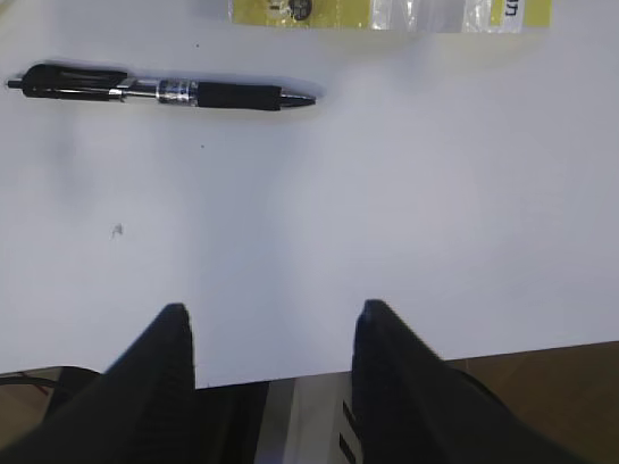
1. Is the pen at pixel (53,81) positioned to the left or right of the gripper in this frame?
Left
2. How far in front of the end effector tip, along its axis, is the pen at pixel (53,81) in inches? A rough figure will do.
6 inches
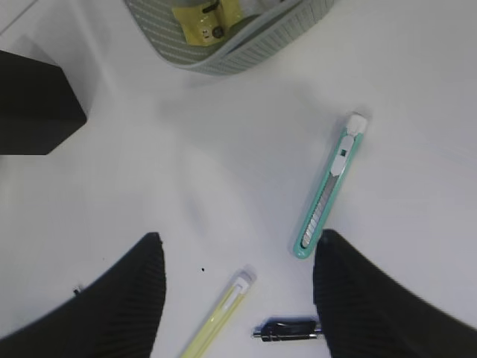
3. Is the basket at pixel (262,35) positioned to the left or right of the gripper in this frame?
Right
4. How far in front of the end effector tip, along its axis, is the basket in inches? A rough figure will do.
6 inches
